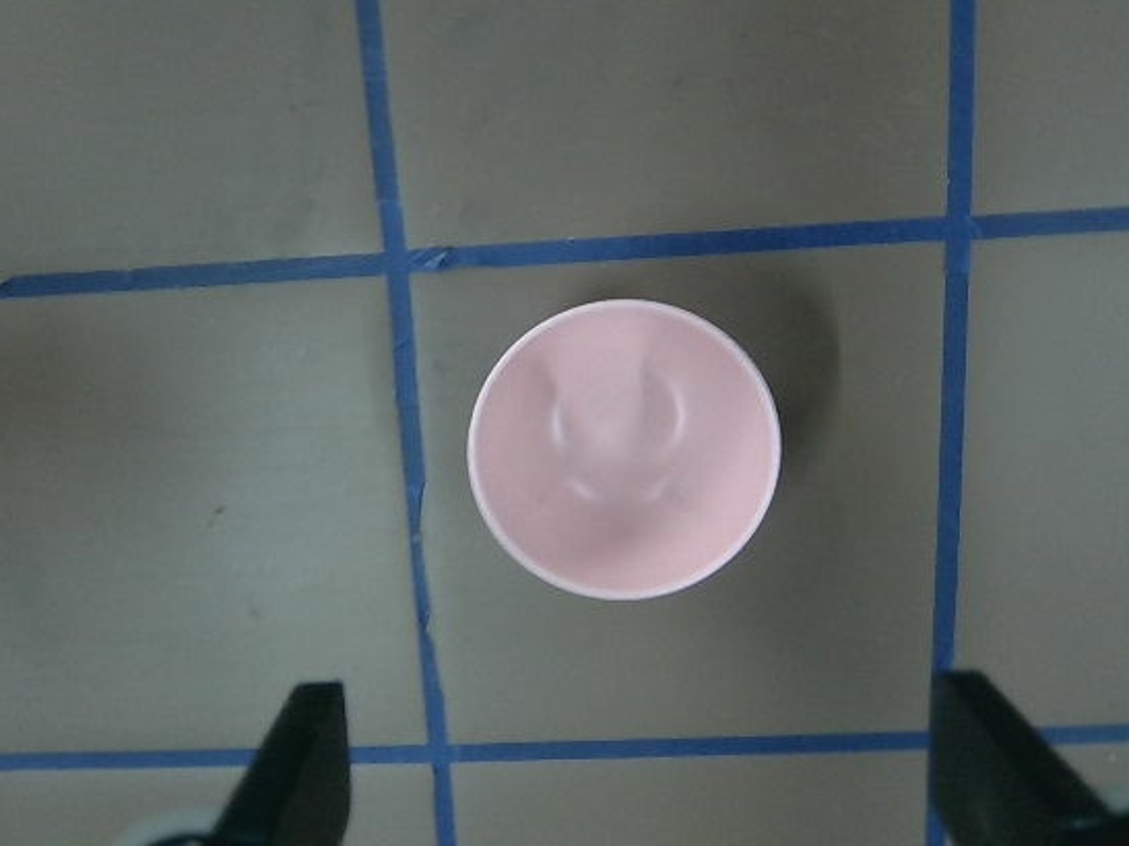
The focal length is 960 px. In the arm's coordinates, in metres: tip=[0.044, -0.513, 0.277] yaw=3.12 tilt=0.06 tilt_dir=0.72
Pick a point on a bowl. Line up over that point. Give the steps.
Bowl: pixel (624, 454)
Where the gripper would land: (618, 403)
Error right in the picture ≈ 0.002 m
Error up in the picture ≈ -0.023 m
Picture right, in the arm's axes = (cos(yaw), sin(yaw)) = (cos(3.12), sin(3.12)) = (-1.000, 0.022)
Picture up, in the arm's axes = (-sin(yaw), cos(yaw)) = (-0.022, -1.000)
Move = error right * picture right + error up * picture up = 0.002 * (-1.000, 0.022) + (-0.023) * (-0.022, -1.000) = (-0.001, 0.023) m
New position = tip + move = (0.044, -0.513) + (-0.001, 0.023) = (0.043, -0.490) m
Distance to move = sqrt((-0.001)^2 + 0.023^2) = 0.023 m
Lined up before the move (within 0.02 m)? 0.023 >= 0.02, so no
